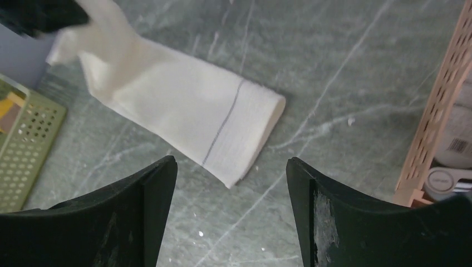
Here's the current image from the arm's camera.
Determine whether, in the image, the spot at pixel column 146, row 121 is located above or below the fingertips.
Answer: above
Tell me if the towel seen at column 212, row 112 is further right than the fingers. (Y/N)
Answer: N
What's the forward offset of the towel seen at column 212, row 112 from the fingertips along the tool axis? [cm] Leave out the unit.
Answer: 20.0
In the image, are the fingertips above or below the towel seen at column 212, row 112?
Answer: below
